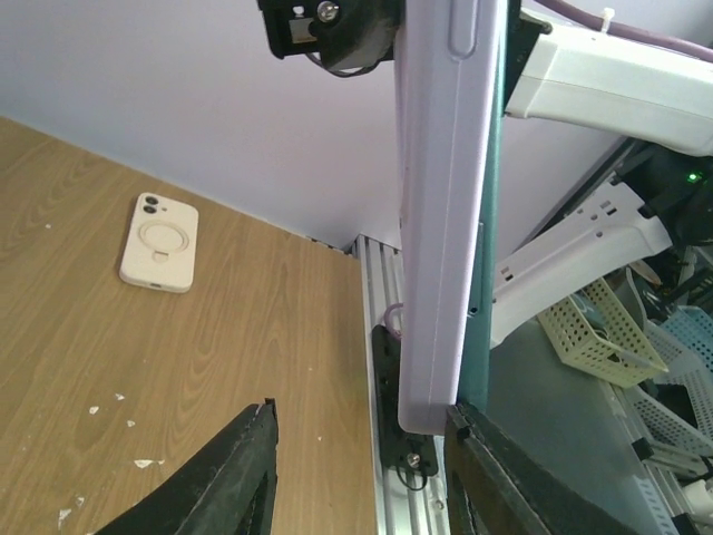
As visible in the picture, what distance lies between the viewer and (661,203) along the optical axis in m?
0.35

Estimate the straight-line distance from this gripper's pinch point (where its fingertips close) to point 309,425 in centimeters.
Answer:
38.3

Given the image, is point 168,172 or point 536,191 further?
point 536,191

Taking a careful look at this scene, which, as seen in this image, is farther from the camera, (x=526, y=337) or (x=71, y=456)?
(x=526, y=337)

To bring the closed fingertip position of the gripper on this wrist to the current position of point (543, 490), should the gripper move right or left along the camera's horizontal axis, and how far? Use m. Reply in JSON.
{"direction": "right", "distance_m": 0.024}

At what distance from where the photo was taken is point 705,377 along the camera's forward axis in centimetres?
104.9

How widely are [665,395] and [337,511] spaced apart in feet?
3.27

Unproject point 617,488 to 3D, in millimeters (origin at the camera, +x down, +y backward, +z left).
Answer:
(315, -628, -382)

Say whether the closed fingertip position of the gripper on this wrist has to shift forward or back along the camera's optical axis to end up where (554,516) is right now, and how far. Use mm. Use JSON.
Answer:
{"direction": "back", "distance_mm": 43}

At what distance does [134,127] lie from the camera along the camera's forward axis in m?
0.62

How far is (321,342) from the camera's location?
0.55m

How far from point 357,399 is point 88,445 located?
272 mm

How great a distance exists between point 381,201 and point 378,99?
0.17 metres

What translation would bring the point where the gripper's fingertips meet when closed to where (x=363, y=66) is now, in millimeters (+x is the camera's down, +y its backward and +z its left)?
(-106, -56, -2)

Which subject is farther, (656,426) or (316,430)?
(656,426)

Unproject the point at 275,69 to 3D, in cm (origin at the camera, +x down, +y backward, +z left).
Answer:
(-26.9, -57.8, 10.5)

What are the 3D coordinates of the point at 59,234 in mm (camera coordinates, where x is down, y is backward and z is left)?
(-40, -466, 318)

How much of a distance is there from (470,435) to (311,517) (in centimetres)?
37.2

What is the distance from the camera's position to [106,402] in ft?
1.22

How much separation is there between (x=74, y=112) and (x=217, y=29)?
23.7 centimetres

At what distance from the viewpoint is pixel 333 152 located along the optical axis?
0.66m

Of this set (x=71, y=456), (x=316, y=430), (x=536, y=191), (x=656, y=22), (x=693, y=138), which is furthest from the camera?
(x=536, y=191)

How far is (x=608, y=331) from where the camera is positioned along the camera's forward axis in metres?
0.91

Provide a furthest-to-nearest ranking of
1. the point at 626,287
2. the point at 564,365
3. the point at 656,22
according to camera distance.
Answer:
1. the point at 626,287
2. the point at 564,365
3. the point at 656,22

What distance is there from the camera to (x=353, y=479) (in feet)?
1.43

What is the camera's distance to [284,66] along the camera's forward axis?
57.5 centimetres

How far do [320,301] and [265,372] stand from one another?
5.96 inches
